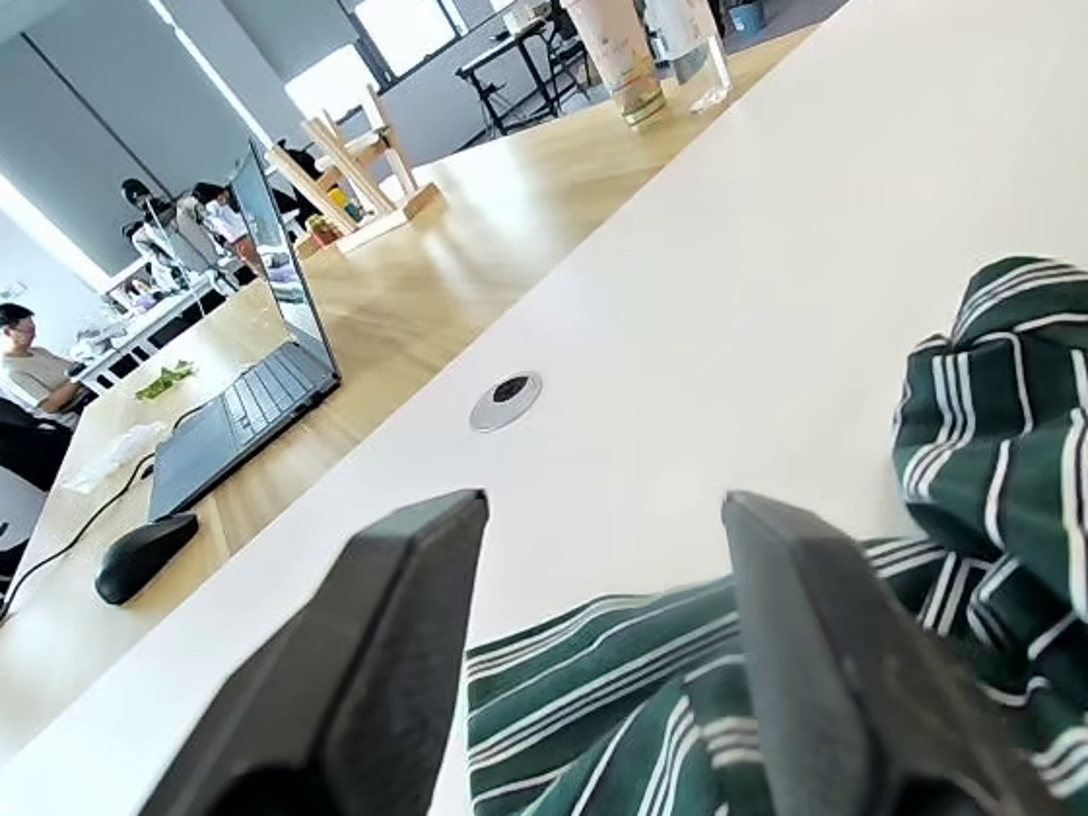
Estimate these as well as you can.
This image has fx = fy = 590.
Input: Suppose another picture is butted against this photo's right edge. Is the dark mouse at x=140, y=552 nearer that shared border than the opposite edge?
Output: no
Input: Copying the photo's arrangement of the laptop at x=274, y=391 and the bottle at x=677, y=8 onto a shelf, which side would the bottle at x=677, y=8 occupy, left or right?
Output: right
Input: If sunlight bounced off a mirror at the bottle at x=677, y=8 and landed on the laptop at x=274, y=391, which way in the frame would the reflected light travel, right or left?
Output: left
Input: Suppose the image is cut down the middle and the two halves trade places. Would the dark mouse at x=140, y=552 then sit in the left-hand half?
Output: no
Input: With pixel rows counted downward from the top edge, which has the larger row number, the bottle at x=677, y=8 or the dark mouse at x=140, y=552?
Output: the dark mouse
